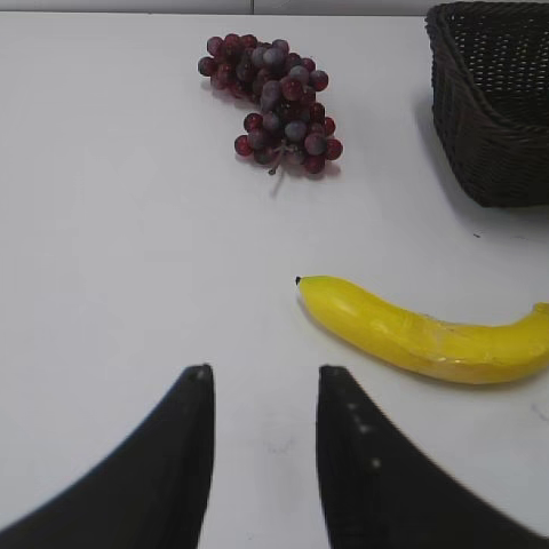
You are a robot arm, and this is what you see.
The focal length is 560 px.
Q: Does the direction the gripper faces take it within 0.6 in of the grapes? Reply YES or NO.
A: NO
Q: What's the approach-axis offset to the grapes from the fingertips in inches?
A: 13.7 in
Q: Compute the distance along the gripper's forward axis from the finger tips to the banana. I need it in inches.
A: 7.5 in
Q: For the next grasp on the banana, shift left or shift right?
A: right
